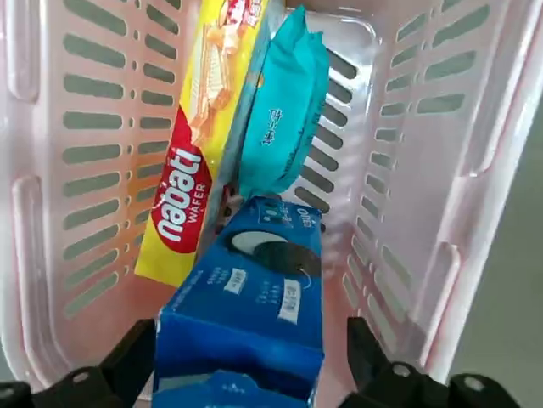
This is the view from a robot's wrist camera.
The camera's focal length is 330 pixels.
- If I nudge the yellow wafer packet @ (199,161) away from the teal packet @ (284,118), which way does it travel in the photo, left or right?
1) right
2) left
- 2)
- In the camera image, the yellow wafer packet @ (199,161) is present on which side of the teal packet @ (284,118): left or right?
1) left
2) right
- 1)
- If pixel size alone were used to judge real size, would that method overestimate or underestimate the blue cookie packet @ (247,323) relative to the yellow wafer packet @ (199,161)?
1) underestimate
2) overestimate
- 2)
